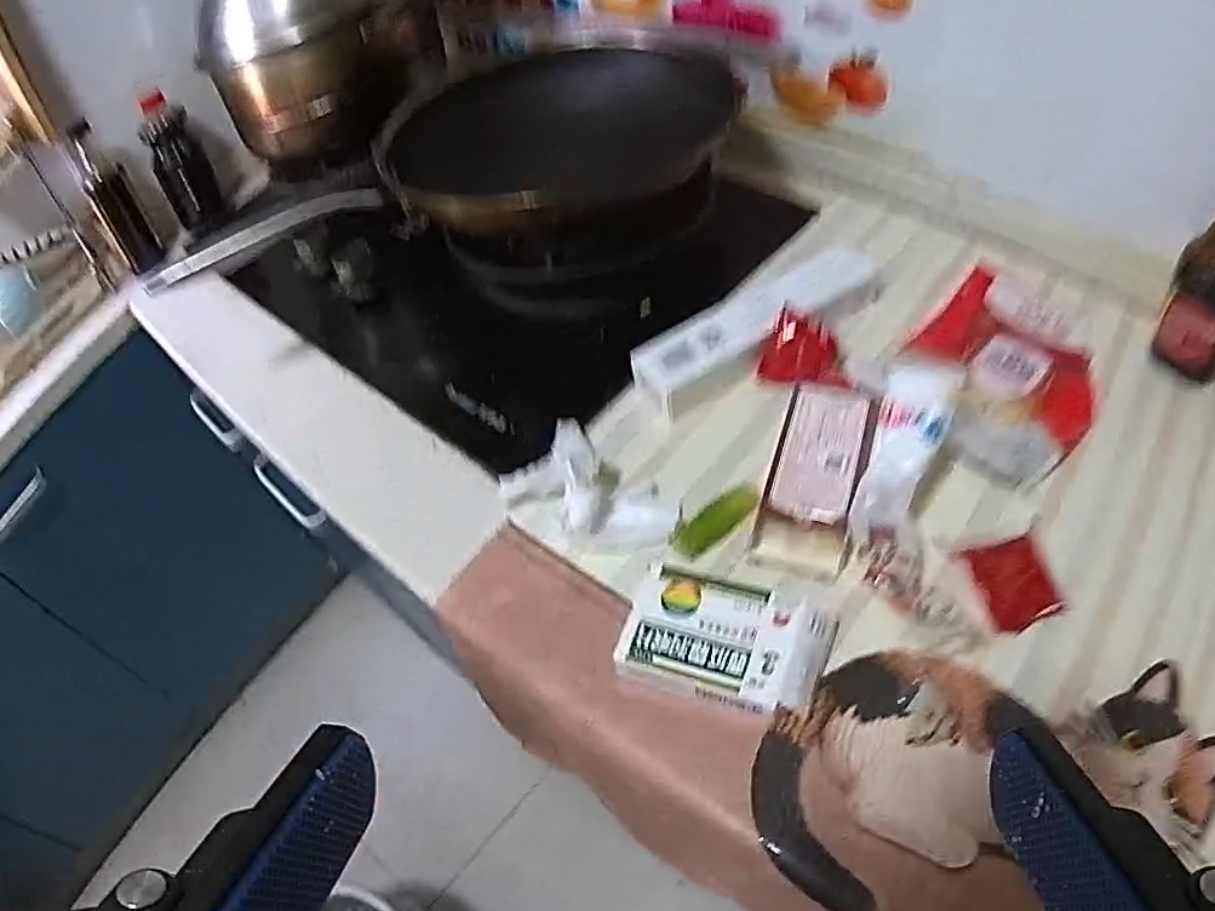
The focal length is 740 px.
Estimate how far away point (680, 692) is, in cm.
40.9
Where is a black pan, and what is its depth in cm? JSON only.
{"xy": [555, 132], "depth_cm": 62.7}
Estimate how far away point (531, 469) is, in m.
0.512
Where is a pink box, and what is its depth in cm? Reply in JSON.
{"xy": [815, 465], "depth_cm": 47.5}
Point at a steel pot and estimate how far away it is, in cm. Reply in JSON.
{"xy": [313, 29], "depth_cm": 57.0}
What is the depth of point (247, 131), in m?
0.668
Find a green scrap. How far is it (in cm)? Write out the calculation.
Pixel: (718, 520)
Edge pixels: (670, 553), (759, 492)
Apparent span = sqrt((759 - 670)**2 + (553 - 492)**2) = 108 px
True span ~ 7.0 cm
Depth = focal length * true span / apparent span = 740 * 7.0 / 108 = 48.0 cm
